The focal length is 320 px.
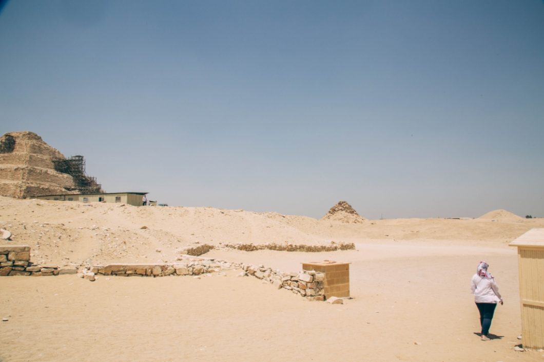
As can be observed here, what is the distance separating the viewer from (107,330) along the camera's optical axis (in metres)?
6.23

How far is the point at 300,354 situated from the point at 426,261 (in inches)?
705

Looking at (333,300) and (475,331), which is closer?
(475,331)

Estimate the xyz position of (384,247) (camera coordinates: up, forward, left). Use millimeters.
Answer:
(-6268, 30484, -10624)

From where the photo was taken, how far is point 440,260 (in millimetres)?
21203

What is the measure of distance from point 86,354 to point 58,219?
74.1 ft

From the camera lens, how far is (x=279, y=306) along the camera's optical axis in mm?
8828

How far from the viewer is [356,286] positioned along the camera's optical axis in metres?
12.2

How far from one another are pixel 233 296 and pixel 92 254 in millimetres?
7685

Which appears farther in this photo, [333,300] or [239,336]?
[333,300]

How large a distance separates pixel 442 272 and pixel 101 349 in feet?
51.4

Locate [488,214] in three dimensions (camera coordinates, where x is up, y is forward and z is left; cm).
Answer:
(-799, 7688, -5145)

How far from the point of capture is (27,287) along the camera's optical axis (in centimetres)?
887

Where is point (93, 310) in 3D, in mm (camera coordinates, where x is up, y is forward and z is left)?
(-2975, 7391, 4089)

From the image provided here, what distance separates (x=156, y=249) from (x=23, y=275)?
21.6 feet

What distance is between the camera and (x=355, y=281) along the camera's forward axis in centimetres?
1340

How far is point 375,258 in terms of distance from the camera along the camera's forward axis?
22.4m

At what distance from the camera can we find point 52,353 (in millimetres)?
4992

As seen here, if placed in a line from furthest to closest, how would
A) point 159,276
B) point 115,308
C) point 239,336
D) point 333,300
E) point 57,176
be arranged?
point 57,176 > point 159,276 > point 333,300 > point 115,308 > point 239,336

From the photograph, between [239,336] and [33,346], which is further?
[239,336]

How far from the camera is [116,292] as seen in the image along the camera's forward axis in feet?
30.1

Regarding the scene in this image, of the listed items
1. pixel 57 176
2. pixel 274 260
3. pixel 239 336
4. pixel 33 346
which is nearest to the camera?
pixel 33 346

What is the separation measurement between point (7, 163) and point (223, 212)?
50757 millimetres
